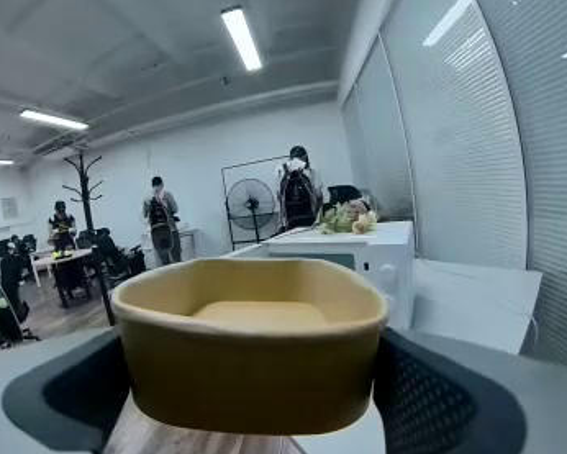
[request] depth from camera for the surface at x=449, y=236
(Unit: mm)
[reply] 1645 mm from the camera.
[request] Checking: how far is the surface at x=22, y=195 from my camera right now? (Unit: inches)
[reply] Looks like 184.1 in.
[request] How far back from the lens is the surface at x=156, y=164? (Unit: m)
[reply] 4.739 m from the camera.
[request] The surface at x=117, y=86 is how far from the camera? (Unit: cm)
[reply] Looks like 376.4 cm.
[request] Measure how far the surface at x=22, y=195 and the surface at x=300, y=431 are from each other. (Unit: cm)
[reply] Close to 865.7 cm.
